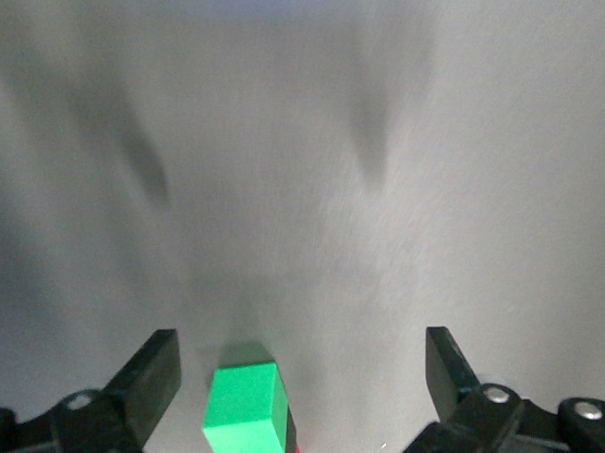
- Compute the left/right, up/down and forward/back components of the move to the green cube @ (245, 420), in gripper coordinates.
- 0.032 m to the left, 0.052 m down, 0.039 m forward
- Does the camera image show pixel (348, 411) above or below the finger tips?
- below
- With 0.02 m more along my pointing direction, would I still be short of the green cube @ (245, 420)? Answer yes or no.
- yes
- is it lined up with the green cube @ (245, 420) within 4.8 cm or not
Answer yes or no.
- no
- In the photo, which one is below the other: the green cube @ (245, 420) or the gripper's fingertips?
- the green cube @ (245, 420)
